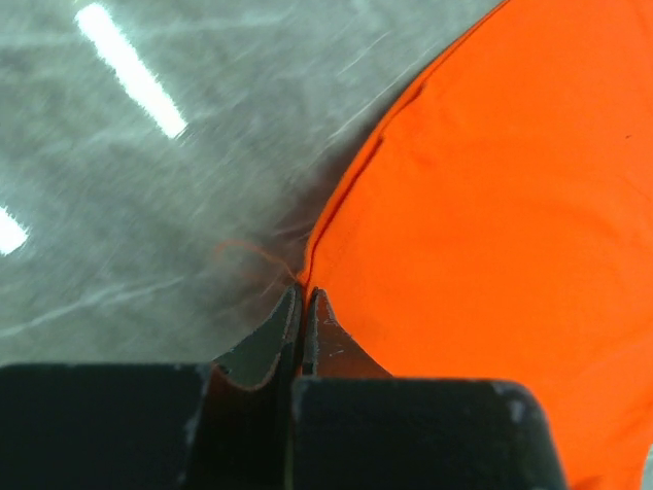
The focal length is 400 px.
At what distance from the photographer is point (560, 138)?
264 mm

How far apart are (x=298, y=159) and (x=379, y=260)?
2.81 inches

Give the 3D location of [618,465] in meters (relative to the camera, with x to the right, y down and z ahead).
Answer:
(0.246, 0.186, 0.336)

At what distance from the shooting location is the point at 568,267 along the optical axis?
0.283m

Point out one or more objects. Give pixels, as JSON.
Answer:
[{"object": "loose thread", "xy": [249, 249]}]

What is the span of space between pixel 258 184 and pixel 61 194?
0.083 m

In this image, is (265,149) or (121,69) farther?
(265,149)

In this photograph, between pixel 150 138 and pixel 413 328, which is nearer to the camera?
pixel 150 138

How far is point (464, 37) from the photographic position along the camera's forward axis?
0.780 ft

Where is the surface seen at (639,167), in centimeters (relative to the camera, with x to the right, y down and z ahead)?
(22.8, -5.7, 29.3)

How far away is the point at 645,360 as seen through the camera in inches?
12.83

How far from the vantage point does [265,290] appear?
215 millimetres

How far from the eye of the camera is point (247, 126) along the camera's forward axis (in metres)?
0.191

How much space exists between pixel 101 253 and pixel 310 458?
0.173m

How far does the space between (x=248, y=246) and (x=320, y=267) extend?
0.038 metres

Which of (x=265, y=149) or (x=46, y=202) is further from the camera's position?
(x=265, y=149)

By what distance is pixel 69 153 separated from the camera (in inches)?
6.28

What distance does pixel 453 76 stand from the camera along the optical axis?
0.770 ft
